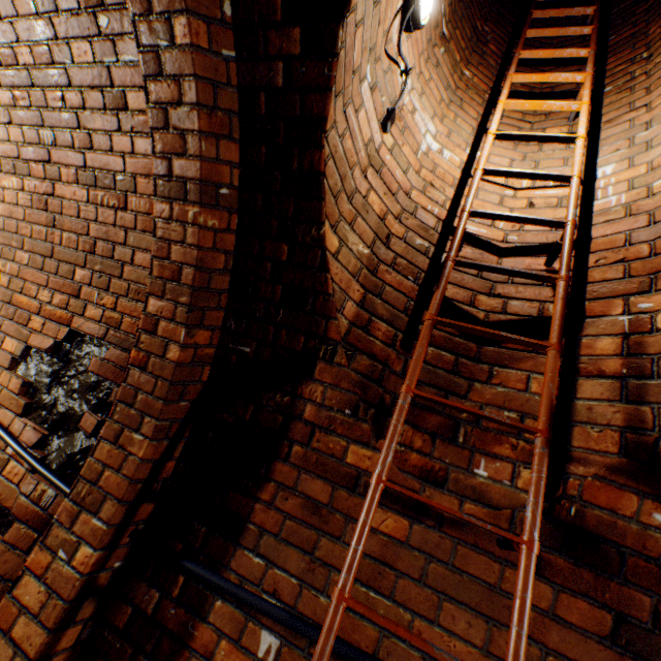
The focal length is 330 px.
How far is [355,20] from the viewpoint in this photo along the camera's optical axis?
3.78 feet

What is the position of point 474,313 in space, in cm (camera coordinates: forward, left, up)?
(159, -69, 8)

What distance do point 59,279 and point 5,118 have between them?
1.00 metres

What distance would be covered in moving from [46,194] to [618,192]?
3179 mm

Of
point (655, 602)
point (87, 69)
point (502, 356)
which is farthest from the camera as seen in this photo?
point (87, 69)

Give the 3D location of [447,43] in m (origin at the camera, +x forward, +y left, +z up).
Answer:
(2.23, -0.79, 1.93)

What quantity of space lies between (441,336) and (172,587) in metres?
1.56

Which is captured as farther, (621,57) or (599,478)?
(621,57)

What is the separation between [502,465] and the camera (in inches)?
48.2

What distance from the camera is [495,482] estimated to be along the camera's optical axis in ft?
3.94

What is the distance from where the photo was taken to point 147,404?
4.70ft

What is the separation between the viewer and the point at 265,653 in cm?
120

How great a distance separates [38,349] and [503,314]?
264 cm

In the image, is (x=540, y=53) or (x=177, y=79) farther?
(x=540, y=53)

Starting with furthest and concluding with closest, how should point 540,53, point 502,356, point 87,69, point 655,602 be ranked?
point 540,53 → point 87,69 → point 502,356 → point 655,602

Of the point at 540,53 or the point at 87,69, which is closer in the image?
the point at 87,69

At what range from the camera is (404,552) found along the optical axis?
3.98 feet

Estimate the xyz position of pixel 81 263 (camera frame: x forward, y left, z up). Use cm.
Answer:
(198, 149, 40)

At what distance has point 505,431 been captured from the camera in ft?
4.21

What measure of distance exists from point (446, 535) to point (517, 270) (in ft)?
3.42

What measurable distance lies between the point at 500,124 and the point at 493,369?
1.84m

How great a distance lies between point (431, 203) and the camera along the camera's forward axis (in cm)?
184

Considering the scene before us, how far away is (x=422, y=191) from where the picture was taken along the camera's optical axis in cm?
184
